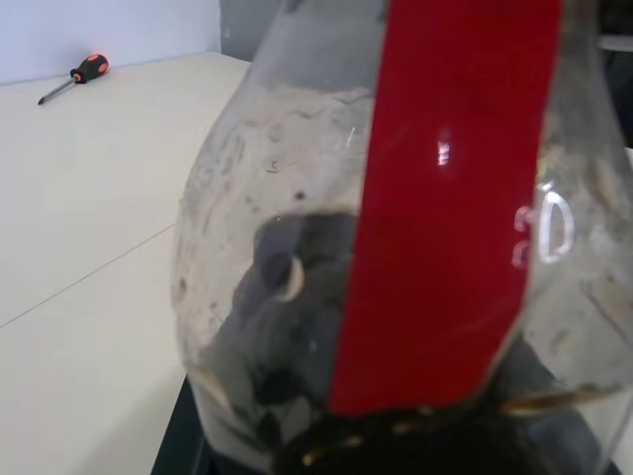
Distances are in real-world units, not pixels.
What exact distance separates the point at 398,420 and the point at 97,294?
0.227m

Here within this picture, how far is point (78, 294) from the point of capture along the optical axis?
0.771 feet

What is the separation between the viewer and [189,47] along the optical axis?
0.751 meters

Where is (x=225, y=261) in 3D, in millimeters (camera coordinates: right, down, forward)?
(-41, 10, 175)

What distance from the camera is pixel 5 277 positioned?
0.236m

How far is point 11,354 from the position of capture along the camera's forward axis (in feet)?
0.643

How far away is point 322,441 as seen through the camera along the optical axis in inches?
2.41

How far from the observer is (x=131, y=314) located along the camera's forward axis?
0.749ft

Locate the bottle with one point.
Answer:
[397, 248]

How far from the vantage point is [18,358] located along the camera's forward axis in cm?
19.5

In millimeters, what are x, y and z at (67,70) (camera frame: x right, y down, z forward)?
(-369, -250, 568)

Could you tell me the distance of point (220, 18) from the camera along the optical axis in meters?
0.818
